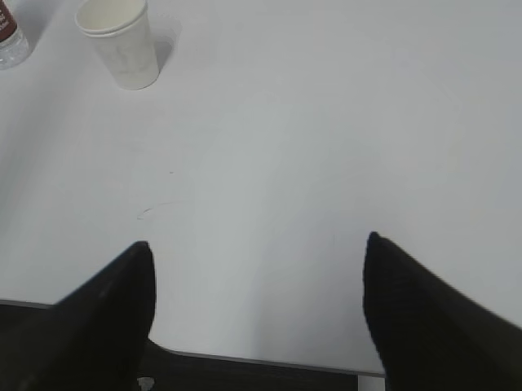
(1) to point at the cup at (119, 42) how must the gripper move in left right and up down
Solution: 13.6 cm to the left / 3.1 cm up
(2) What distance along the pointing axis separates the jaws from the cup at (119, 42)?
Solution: 33.8 cm
